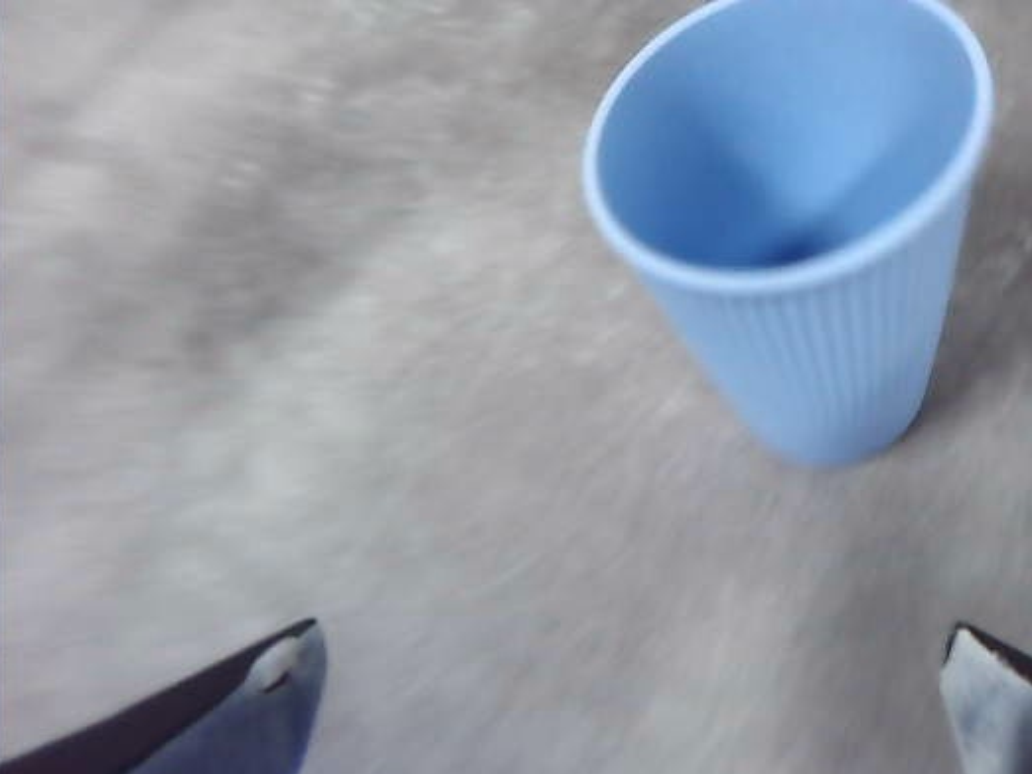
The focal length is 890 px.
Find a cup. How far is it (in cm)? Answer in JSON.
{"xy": [784, 153], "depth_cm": 22.9}
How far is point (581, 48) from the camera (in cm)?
37.5
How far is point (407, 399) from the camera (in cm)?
32.0
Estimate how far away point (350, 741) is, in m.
0.267
